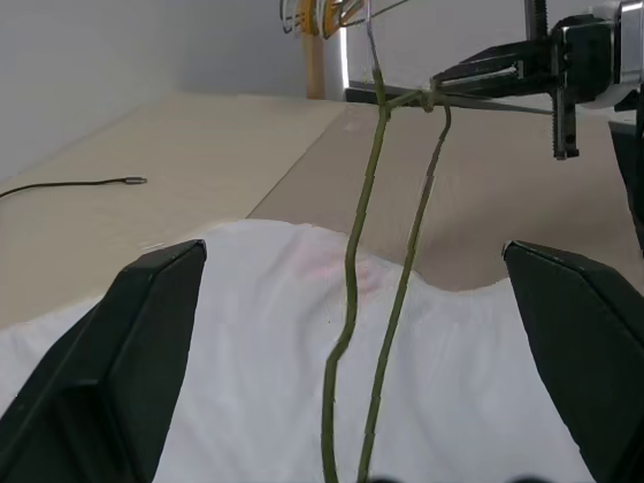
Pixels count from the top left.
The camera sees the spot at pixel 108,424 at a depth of 63 millimeters.
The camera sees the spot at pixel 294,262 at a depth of 375 millimeters.
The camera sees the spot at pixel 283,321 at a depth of 335 millimeters.
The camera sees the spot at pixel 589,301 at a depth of 75 millimeters.
